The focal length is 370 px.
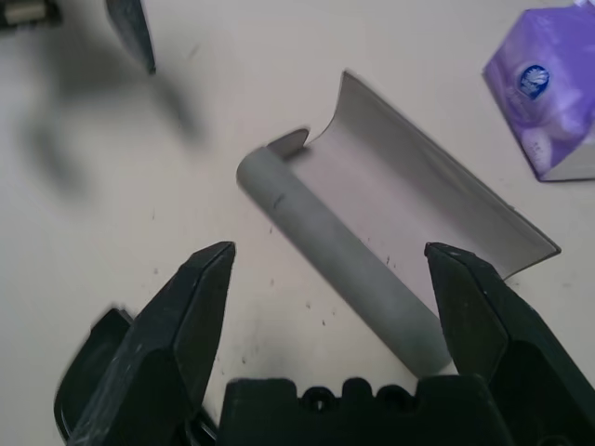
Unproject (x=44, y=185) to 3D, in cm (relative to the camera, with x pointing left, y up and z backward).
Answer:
(14.0, 1.9, -20.7)

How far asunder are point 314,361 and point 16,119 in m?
0.23

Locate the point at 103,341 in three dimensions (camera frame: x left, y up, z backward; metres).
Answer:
(0.083, -0.054, -0.162)

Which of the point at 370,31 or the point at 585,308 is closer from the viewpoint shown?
the point at 585,308

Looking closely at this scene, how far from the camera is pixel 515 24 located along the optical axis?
11.05 inches

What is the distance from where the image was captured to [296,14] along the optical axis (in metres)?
0.32

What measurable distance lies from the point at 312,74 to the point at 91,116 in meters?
0.16

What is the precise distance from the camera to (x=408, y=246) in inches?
8.75

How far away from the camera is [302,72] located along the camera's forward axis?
28.8cm

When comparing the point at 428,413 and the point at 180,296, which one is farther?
the point at 180,296

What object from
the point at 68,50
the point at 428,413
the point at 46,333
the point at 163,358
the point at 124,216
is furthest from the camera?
the point at 68,50

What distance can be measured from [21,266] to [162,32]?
20.2 cm

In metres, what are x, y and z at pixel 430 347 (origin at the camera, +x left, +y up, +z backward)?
(-0.065, -0.059, -0.169)

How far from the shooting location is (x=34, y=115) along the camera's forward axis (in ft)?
0.75

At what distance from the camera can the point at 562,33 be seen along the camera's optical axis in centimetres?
26.0

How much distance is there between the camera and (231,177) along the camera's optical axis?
230 mm

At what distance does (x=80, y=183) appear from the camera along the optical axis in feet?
0.69

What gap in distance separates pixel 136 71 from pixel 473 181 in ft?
0.77

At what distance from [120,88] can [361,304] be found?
212 mm

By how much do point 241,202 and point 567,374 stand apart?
0.18m

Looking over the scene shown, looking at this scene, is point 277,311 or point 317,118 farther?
point 317,118

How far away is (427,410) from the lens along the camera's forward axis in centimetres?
5.6

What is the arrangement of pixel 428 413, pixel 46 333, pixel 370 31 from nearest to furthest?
pixel 428 413, pixel 46 333, pixel 370 31
